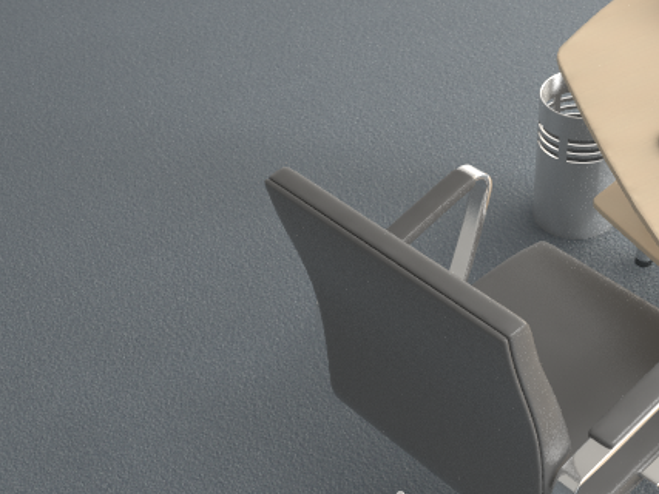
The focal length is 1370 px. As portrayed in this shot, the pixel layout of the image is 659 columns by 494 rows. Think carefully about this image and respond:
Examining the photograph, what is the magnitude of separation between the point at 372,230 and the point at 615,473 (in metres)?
0.65

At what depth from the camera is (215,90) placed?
4.10 meters

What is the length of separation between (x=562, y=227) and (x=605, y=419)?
1459 mm

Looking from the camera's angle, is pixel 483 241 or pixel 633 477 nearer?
pixel 633 477

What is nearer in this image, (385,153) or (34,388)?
(34,388)

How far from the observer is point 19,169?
3864 mm

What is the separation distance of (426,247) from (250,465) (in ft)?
2.69

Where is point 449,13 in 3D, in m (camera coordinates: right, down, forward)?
(0.37, -0.73, 4.35)

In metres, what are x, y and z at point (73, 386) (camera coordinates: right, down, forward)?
(-0.61, 0.33, 3.19)

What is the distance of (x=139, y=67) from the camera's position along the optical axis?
4.23 metres

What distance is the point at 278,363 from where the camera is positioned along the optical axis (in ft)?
10.6

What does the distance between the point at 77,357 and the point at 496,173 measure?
48.5 inches

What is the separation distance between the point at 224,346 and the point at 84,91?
1232mm

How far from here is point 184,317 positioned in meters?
3.36

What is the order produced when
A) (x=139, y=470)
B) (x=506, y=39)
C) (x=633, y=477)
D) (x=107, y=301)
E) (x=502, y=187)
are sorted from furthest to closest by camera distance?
1. (x=506, y=39)
2. (x=502, y=187)
3. (x=107, y=301)
4. (x=139, y=470)
5. (x=633, y=477)

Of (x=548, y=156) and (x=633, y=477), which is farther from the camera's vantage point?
(x=548, y=156)

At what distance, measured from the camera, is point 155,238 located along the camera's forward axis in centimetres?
359

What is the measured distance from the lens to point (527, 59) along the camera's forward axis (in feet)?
13.5

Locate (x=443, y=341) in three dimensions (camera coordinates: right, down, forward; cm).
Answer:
(16, 13, 194)

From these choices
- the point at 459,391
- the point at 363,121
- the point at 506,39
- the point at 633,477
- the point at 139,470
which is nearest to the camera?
the point at 459,391

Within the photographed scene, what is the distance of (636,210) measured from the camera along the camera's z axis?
244 centimetres

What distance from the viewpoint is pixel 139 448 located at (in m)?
3.04

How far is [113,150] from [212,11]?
2.52ft
